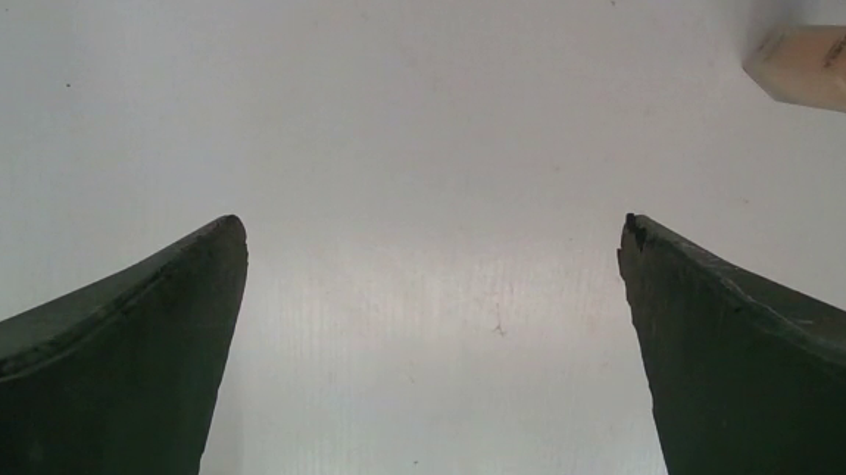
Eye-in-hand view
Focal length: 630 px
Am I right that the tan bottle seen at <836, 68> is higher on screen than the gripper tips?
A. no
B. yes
B.
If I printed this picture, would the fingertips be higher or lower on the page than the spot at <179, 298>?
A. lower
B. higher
B.
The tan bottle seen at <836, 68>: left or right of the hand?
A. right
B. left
A.
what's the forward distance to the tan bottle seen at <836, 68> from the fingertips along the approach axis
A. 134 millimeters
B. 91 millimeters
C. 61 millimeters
A.
